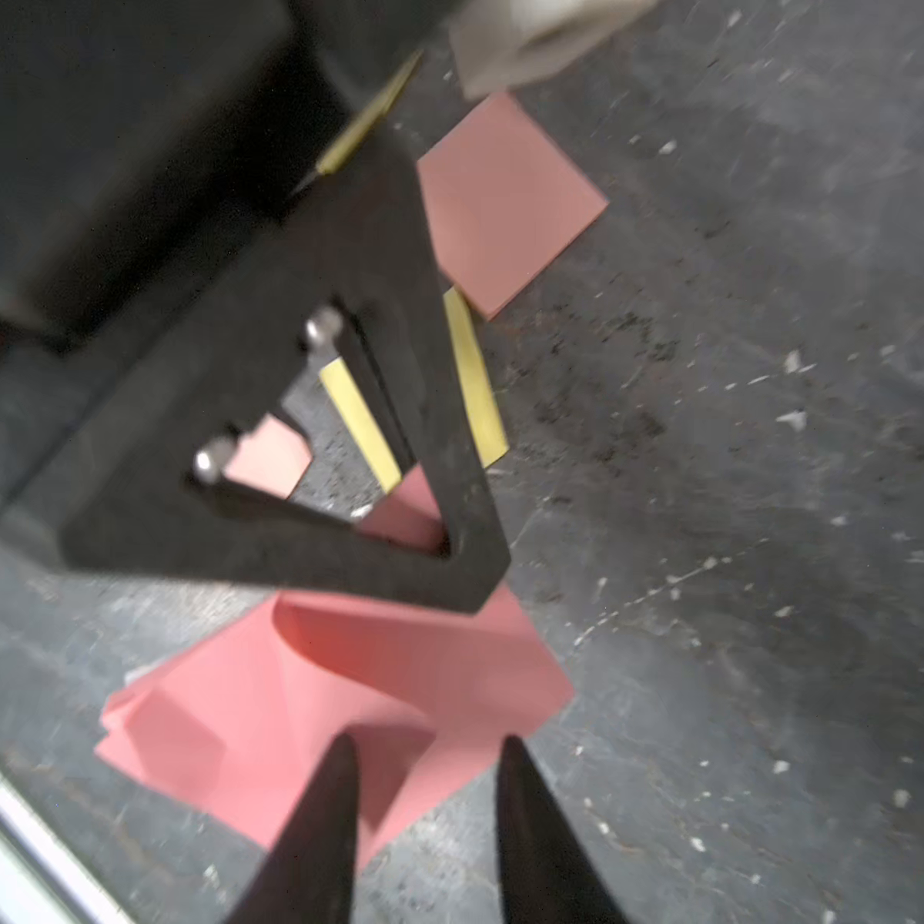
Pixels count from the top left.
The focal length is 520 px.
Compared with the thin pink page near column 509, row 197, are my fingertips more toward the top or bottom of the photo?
Bottom
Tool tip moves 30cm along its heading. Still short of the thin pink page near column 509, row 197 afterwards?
No
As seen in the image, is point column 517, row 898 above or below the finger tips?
Below
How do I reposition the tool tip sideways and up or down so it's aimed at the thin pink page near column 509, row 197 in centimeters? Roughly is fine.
Right by 3cm, then up by 8cm
